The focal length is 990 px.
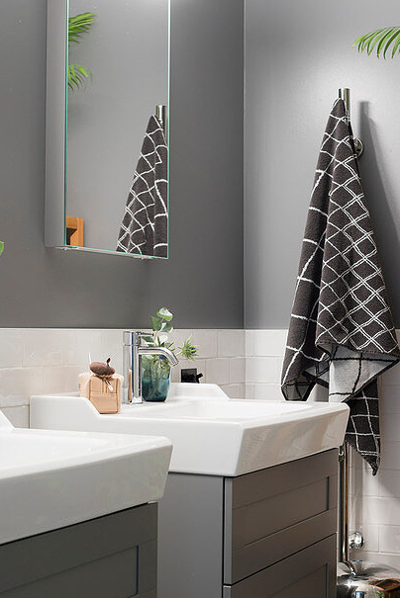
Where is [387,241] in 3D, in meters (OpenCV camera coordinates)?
(0.60, -0.18, 3.17)

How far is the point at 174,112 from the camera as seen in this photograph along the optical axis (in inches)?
116

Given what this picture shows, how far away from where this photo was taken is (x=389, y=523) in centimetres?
313

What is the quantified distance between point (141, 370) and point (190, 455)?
54cm

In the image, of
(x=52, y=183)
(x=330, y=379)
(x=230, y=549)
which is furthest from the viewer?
(x=330, y=379)

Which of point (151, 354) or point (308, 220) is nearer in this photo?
point (151, 354)

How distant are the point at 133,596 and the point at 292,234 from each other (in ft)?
6.29

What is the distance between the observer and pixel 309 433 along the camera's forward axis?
7.49 feet

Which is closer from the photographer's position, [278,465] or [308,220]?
[278,465]

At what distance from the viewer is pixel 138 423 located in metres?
2.09

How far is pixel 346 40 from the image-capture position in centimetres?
325

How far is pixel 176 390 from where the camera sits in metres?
2.72

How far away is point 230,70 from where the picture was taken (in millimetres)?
3322

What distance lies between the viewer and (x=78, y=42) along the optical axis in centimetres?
237

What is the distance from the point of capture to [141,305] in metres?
2.73

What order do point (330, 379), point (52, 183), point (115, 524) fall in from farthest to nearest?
1. point (330, 379)
2. point (52, 183)
3. point (115, 524)

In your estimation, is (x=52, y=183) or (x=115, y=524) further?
(x=52, y=183)

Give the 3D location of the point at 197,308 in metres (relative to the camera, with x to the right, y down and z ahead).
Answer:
(-0.01, 0.03, 3.05)

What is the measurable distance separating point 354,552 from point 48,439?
175 cm

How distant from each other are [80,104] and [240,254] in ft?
3.67

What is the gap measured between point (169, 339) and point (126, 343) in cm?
32

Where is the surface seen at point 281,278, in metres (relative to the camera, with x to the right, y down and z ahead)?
(0.28, -0.07, 3.34)

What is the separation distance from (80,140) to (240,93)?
1.14 meters
